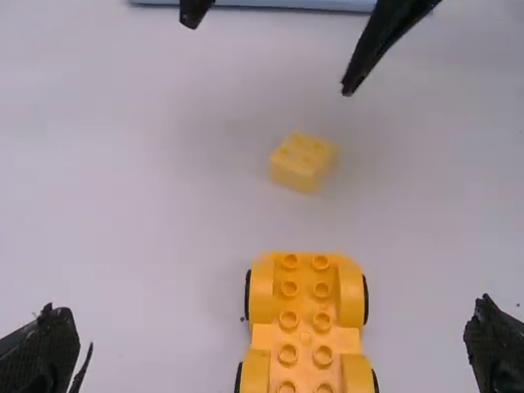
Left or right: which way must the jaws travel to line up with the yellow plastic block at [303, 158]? Confirmed: right.
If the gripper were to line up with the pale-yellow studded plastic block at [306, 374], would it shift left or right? Right.
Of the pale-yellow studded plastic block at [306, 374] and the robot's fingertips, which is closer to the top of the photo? The robot's fingertips are nearer the top of the photo than the pale-yellow studded plastic block at [306, 374].
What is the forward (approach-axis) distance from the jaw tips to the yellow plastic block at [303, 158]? It's 17.3 centimetres.
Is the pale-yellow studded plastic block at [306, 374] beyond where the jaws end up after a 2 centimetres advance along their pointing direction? yes
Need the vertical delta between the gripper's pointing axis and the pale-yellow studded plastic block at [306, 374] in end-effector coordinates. Estimate: 7.6 centimetres down.
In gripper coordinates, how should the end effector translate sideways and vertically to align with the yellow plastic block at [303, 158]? You'd move 2.5 centimetres right and 2.6 centimetres down.
